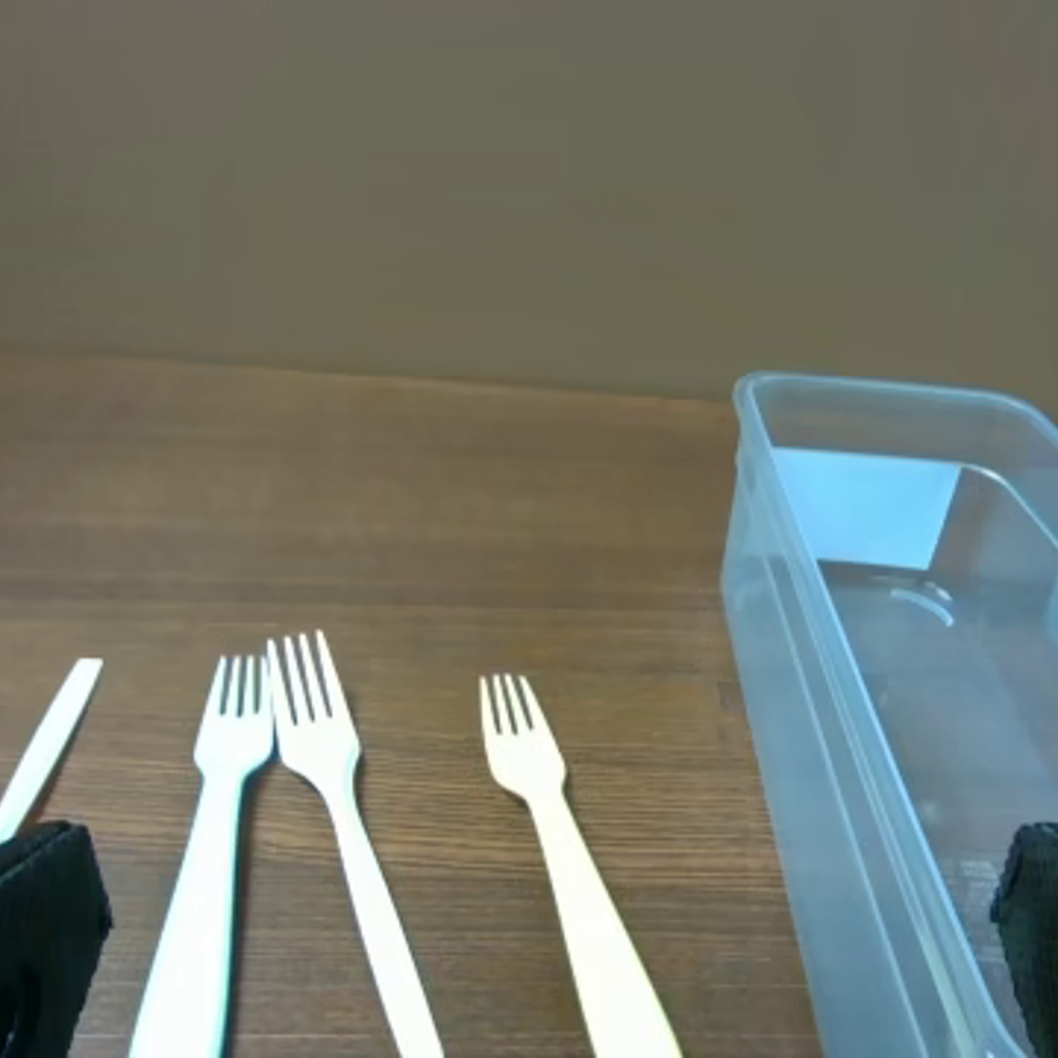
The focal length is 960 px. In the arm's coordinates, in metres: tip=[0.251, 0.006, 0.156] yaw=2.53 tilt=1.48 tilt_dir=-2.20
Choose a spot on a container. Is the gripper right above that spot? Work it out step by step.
Container: pixel (1012, 674)
Spot straight below the gripper: below the picture
Gap right in the picture ≈ 0.211 m
Gap up in the picture ≈ 0.251 m
Picture right, in the arm's axes = (cos(yaw), sin(yaw)) = (cos(2.53), sin(2.53)) = (-0.819, 0.574)
Picture up, in the arm's axes = (-sin(yaw), cos(yaw)) = (-0.574, -0.819)
Move = gap right * picture right + gap up * picture up = 0.211 * (-0.819, 0.574) + 0.251 * (-0.574, -0.819) = (-0.317, -0.084) m
Goal = tip + move = (0.251, 0.006) + (-0.317, -0.084) = (-0.066, -0.078) m
Length of the move = sqrt((-0.317)^2 + (-0.084)^2) = 0.328 m
Lined up (within 0.02 m)? 0.328 >= 0.02, so no
